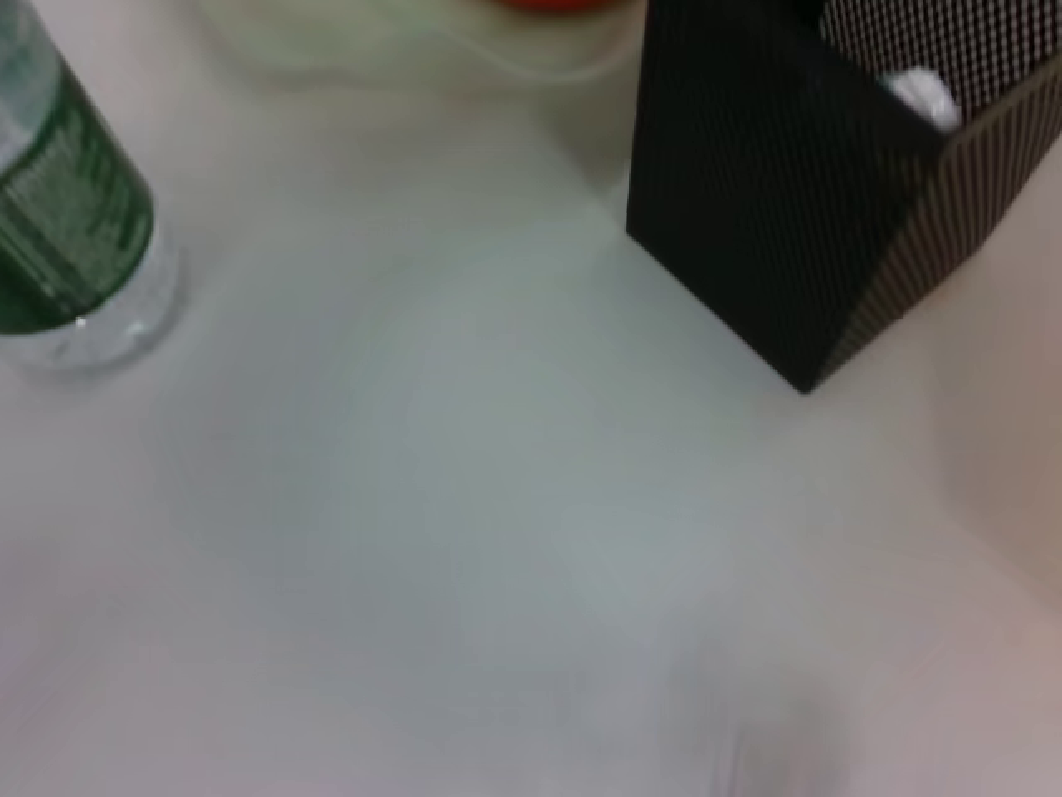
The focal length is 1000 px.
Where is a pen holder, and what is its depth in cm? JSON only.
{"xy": [830, 200], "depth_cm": 20.6}
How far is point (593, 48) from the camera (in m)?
0.31
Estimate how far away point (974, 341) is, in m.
0.27
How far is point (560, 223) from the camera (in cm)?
29.1
